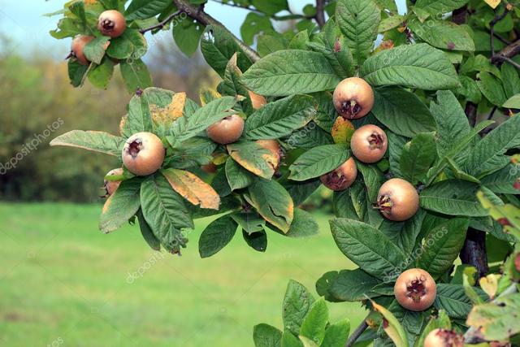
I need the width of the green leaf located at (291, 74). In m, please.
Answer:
0.041
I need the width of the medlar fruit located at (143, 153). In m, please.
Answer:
0.038
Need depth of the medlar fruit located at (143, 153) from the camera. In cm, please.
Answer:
86.1
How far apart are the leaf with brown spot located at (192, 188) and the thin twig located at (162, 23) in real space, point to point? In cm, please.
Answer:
37.3
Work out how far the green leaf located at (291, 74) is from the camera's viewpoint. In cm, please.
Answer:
92.9
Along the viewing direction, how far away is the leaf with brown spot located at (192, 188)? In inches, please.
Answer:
34.0
